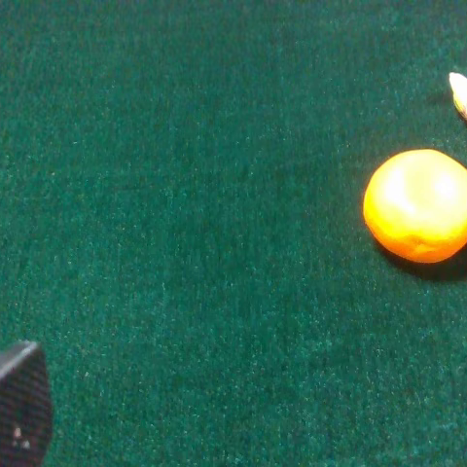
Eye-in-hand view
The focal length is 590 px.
the glossy fruit at x=422, y=201 how wide
Answer:
Approx. 7cm
Work out how far the glossy fruit at x=422, y=201 is from the camera's viewpoint.
Answer:
Approx. 37cm
